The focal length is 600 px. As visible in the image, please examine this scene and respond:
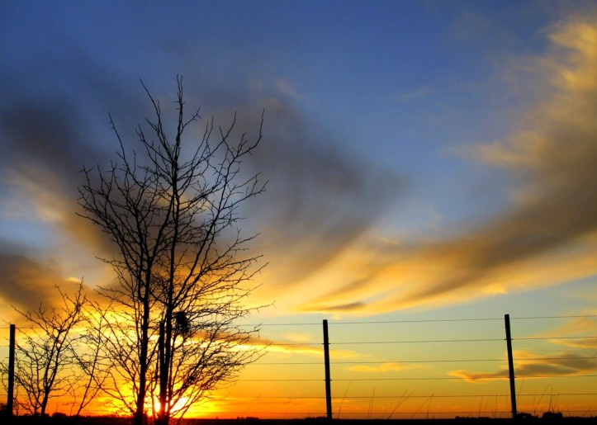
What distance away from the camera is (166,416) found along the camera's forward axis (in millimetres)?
5762

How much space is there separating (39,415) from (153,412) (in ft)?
13.2

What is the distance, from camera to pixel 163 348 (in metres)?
5.79

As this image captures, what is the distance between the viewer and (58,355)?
9.09 m

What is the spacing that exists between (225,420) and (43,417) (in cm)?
569

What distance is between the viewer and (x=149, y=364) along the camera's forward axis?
5.88 meters

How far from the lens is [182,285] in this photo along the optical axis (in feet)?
19.6

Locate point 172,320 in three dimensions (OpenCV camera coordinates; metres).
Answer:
(-1.24, 1.07, 5.90)

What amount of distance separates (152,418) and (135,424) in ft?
0.57

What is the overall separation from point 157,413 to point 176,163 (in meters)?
2.50

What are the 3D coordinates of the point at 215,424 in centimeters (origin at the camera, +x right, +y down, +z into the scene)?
(-162, 417, 1170)

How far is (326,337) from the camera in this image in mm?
12366

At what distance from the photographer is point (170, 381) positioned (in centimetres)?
592

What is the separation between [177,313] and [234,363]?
0.78 m

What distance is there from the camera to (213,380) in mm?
6065

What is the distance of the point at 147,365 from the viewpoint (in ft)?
19.1

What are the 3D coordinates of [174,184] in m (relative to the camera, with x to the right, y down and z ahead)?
(-1.28, -0.29, 6.18)
